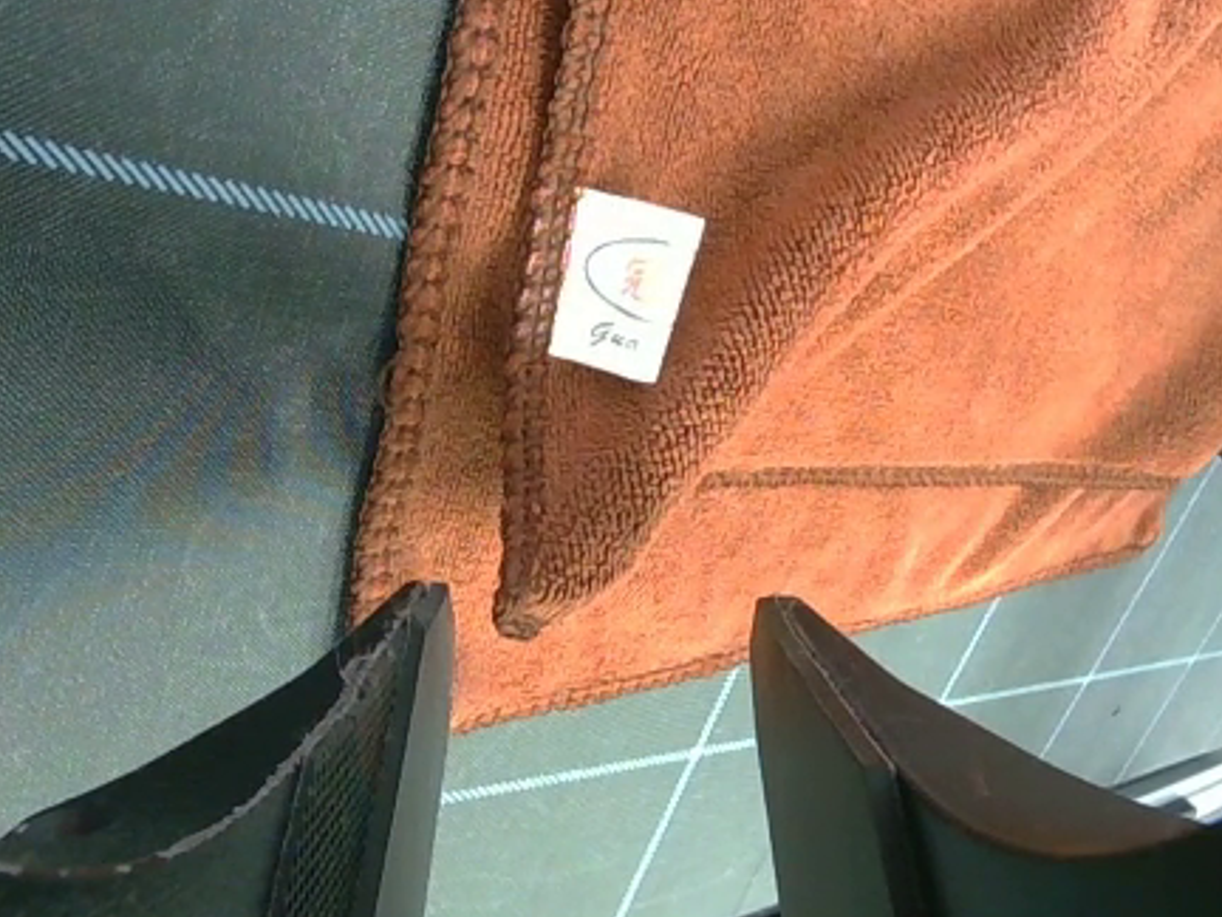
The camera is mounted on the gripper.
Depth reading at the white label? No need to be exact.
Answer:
16 cm.
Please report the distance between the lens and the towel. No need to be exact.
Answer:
17 cm.
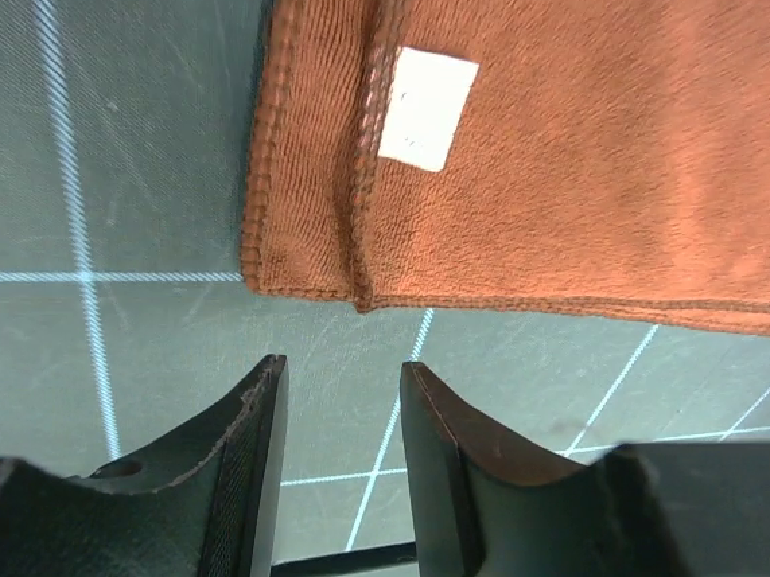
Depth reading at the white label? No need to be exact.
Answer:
12 cm.
